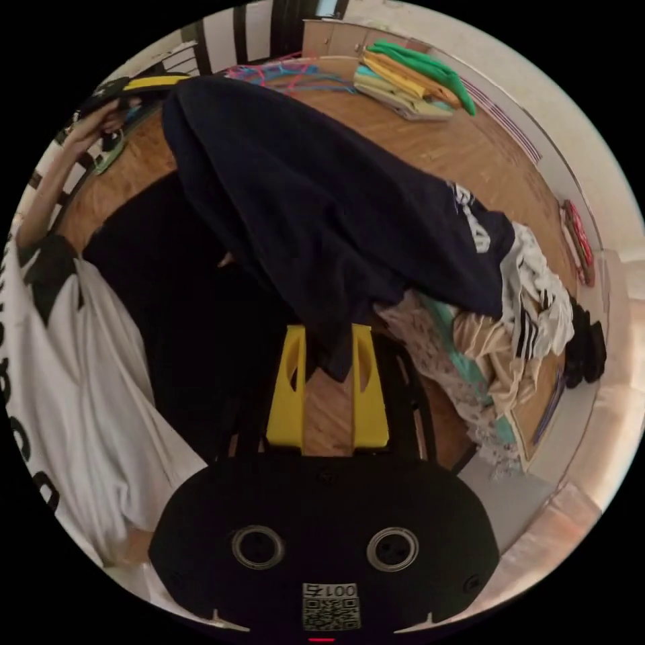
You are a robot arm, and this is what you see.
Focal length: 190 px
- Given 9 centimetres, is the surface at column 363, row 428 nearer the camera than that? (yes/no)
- Yes.
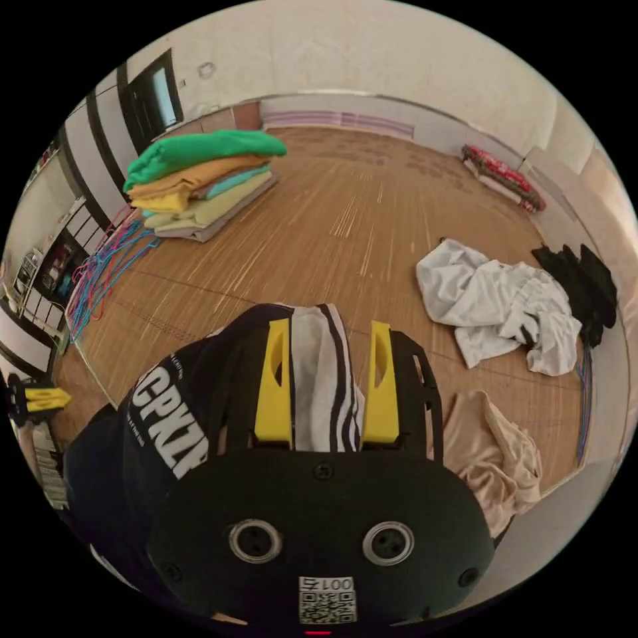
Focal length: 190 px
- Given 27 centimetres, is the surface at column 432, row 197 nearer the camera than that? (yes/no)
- No.
